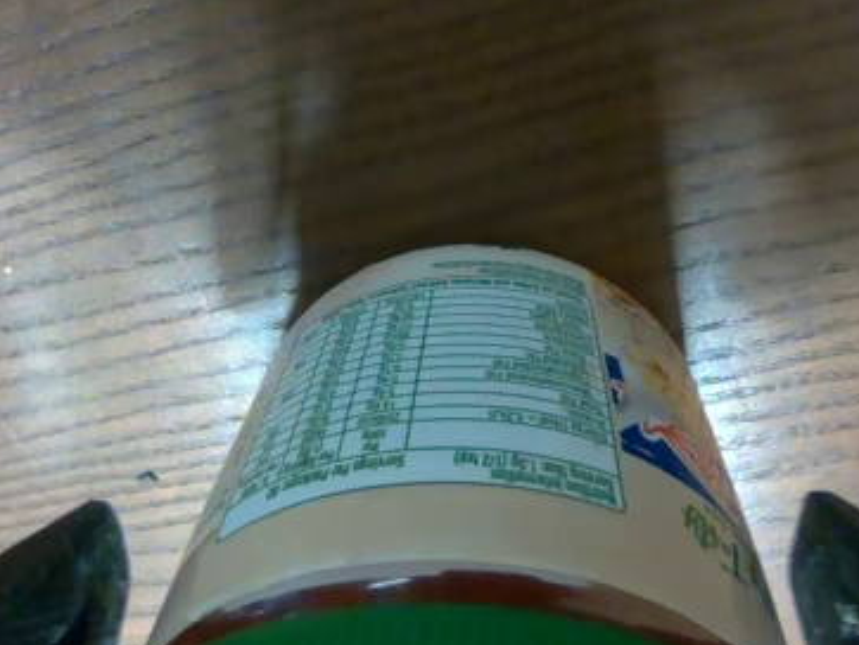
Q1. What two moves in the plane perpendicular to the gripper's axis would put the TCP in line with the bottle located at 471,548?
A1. right: 0.2 cm, up: 2.6 cm

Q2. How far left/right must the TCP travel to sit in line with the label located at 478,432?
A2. right: 0.3 cm

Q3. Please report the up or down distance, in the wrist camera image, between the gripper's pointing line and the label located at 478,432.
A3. up: 2.8 cm

